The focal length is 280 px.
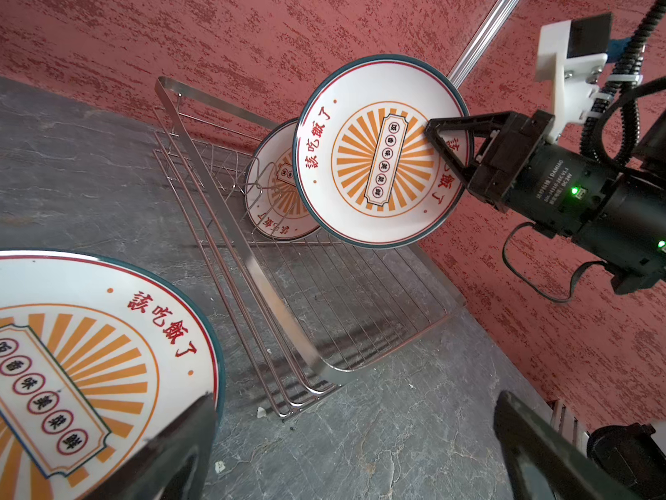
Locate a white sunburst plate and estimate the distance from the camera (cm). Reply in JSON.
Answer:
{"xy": [374, 151], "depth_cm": 28.9}

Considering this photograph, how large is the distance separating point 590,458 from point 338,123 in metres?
0.489

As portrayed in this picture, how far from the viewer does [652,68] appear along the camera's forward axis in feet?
1.710

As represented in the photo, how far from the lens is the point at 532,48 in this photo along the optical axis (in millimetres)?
672

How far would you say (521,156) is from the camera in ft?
0.634

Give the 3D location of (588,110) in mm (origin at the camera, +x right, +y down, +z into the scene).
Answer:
(197, -101, 200)

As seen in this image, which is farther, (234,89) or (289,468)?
(234,89)

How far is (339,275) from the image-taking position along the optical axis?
0.480 m

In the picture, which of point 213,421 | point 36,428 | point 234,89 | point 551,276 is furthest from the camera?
point 551,276

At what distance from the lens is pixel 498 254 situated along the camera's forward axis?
2.343 feet

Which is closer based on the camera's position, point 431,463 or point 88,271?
point 88,271

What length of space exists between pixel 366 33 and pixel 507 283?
0.647 meters

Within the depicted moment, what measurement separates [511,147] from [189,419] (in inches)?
9.41

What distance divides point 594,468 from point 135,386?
249 millimetres

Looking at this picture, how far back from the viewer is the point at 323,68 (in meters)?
0.595

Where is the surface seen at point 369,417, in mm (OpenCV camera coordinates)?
(42, 174, 311)

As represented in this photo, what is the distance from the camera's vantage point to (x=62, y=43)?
1.338ft

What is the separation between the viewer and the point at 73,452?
0.559ft

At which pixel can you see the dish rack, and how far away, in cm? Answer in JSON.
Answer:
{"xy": [261, 278], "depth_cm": 21.3}
